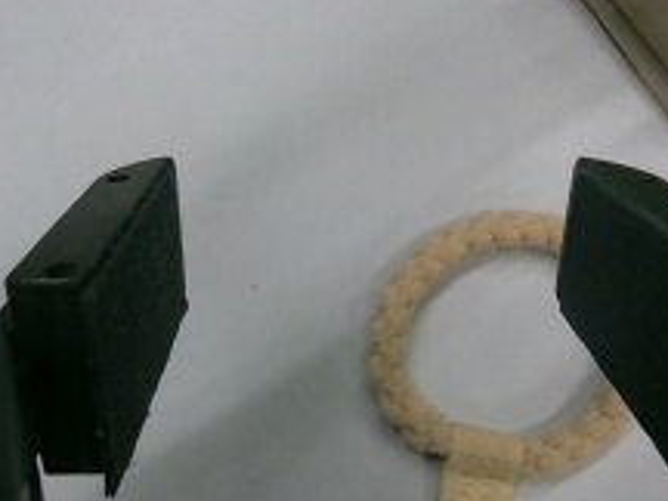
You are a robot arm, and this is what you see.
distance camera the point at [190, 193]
15.2cm
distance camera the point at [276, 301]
14.5cm
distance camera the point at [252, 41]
16.5cm
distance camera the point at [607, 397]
13.5cm
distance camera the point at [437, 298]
14.7cm
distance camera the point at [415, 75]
16.3cm
